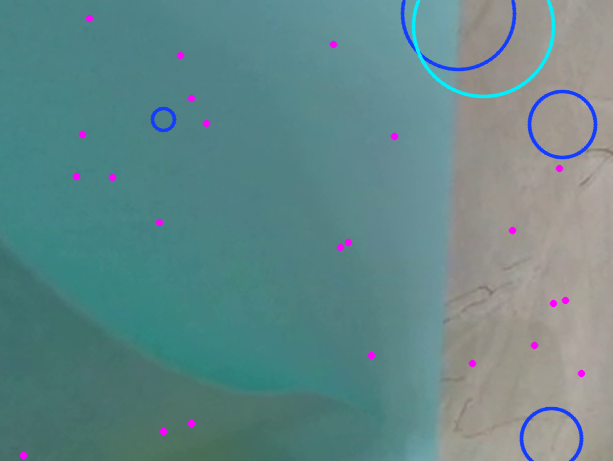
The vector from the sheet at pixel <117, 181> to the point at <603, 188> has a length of 79 mm.
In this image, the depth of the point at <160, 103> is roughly 74 mm.
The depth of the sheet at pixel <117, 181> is 74 mm.
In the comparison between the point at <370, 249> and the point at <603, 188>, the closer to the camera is the point at <370, 249>.
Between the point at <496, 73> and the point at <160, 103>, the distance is 47 mm.
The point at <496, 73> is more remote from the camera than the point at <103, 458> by 24 mm.
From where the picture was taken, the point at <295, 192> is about 85 mm away.
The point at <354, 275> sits 92 mm from the camera.
